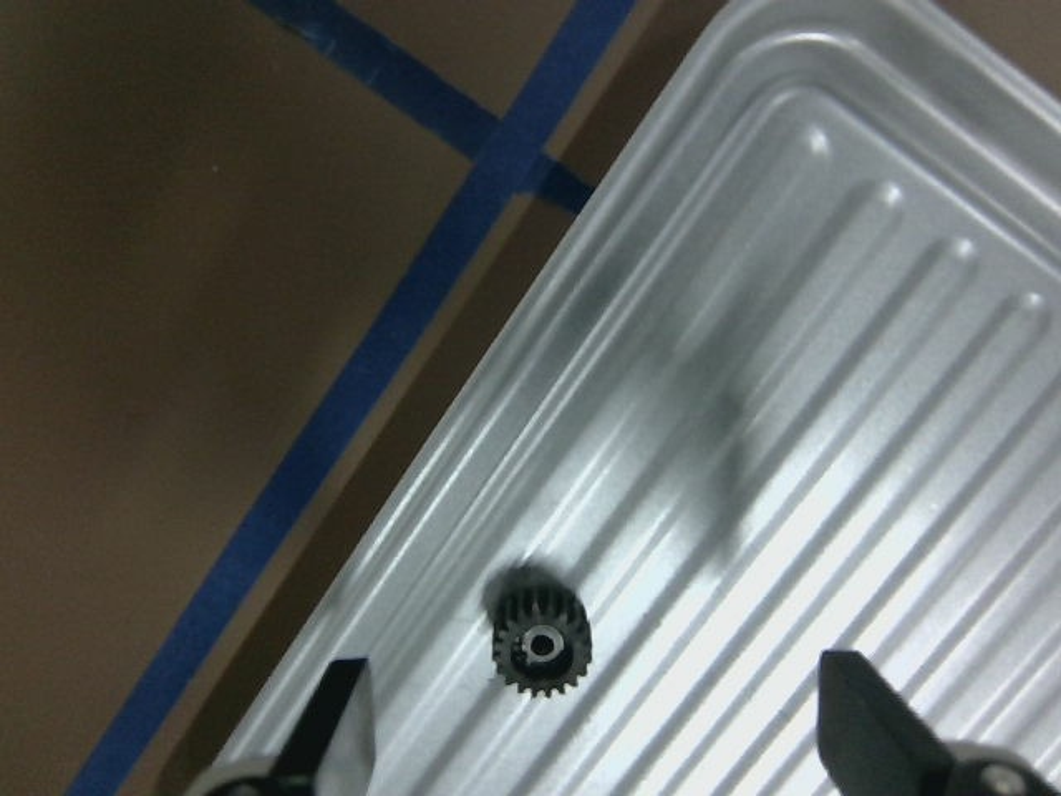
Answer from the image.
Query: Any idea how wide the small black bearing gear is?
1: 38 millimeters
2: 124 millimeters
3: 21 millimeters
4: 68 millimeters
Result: 3: 21 millimeters
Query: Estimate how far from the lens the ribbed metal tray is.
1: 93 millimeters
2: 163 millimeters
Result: 2: 163 millimeters
